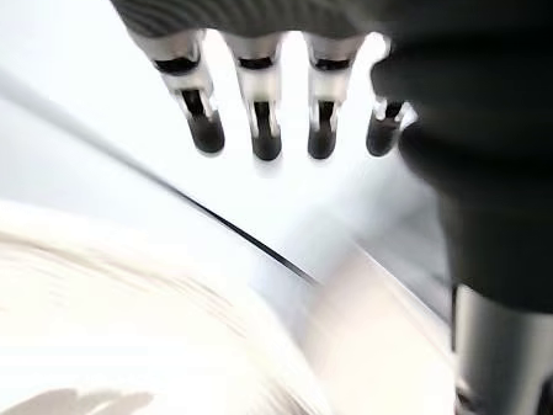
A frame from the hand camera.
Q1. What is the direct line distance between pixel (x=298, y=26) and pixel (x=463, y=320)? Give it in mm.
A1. Just about 67 mm.

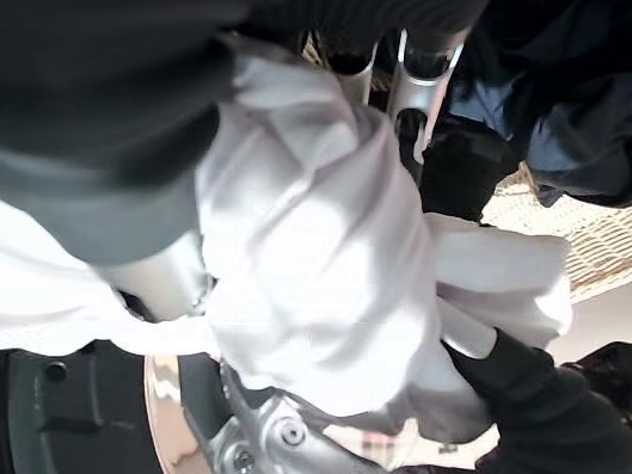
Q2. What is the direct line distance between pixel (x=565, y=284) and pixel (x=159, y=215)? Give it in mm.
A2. Just about 150 mm.

